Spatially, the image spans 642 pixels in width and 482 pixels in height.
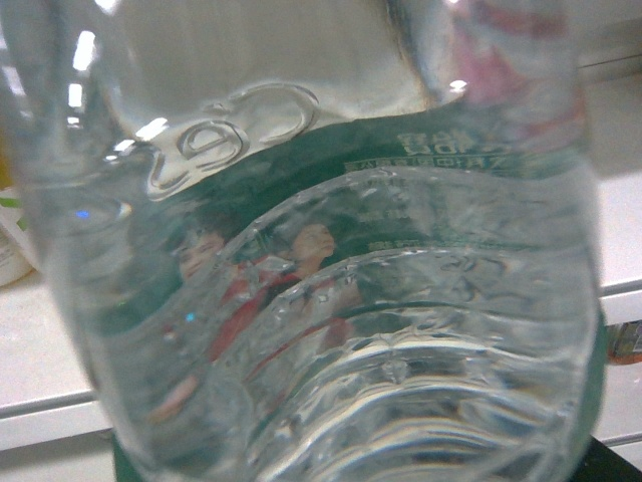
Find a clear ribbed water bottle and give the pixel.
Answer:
[331,300]

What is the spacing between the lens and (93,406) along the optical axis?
28.1cm

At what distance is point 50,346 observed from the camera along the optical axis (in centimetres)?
32.5

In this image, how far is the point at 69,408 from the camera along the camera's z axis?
0.928 ft

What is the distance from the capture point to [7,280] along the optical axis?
38.4cm
